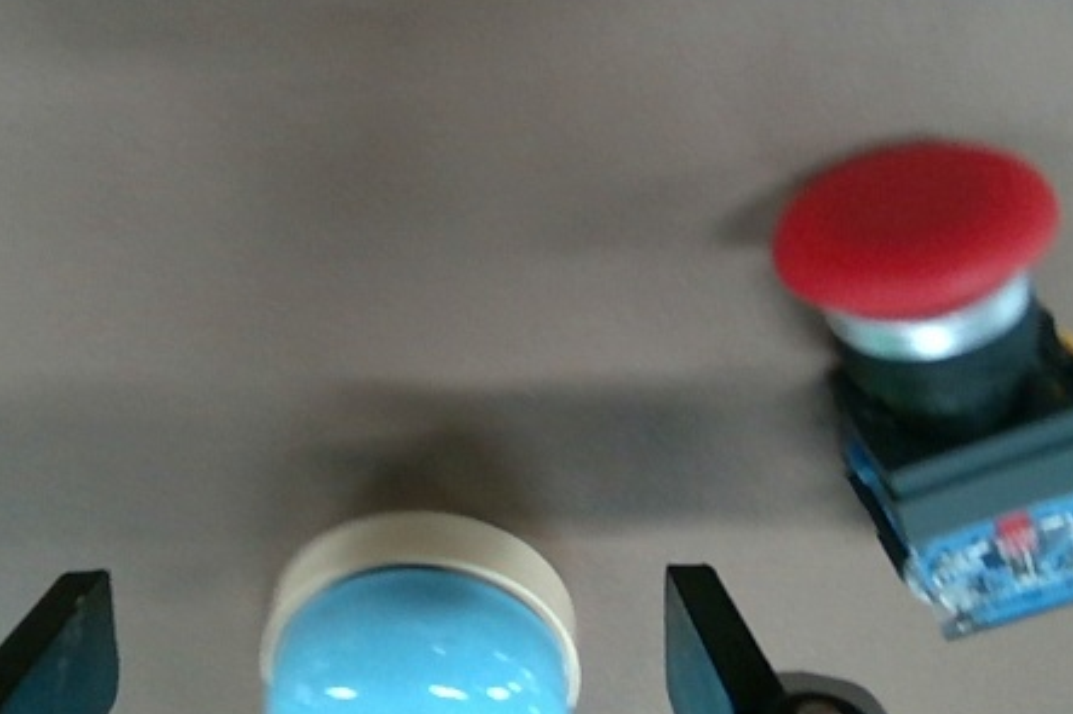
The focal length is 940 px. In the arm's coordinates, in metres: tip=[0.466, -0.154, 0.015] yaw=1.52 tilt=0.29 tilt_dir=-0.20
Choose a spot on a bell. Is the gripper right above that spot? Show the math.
Bell: pixel (420, 688)
Spot straight below the gripper: (400, 500)
Gap right in the picture ≈ 0.005 m
Gap up in the picture ≈ -0.019 m
Picture right, in the arm's axes = (cos(yaw), sin(yaw)) = (cos(1.52), sin(1.52)) = (0.051, 0.999)
Picture up, in the arm's axes = (-sin(yaw), cos(yaw)) = (-0.999, 0.051)
Move = gap right × picture right + gap up × picture up = 0.005 × (0.051, 0.999) + (-0.019) × (-0.999, 0.051) = (0.019, 0.004) m
Target = tip + move = (0.466, -0.154) + (0.019, 0.004) = (0.485, -0.150) m
Length of the move = √(0.019² + 0.004²) = 0.019 m
Lined up (within 0.02 m)? 0.019 < 0.02, so yes
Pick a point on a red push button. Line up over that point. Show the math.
Red push button: pixel (945, 364)
Spot straight below the gripper: (400, 500)
Gap right in the picture ≈ 0.083 m
Gap up in the picture ≈ 0.049 m
Picture right, in the arm's axes = (cos(yaw), sin(yaw)) = (cos(1.52), sin(1.52)) = (0.051, 0.999)
Picture up, in the arm's axes = (-sin(yaw), cos(yaw)) = (-0.999, 0.051)
Move = gap right × picture right + gap up × picture up = 0.083 × (0.051, 0.999) + 0.049 × (-0.999, 0.051) = (-0.045, 0.085) m
Target = tip + move = (0.466, -0.154) + (-0.045, 0.085) = (0.421, -0.069) m
Length of the move = √((-0.045)² + 0.085²) = 0.096 m
Lined up to begin with (within 0.02 m)? 0.096 ≥ 0.02, so no
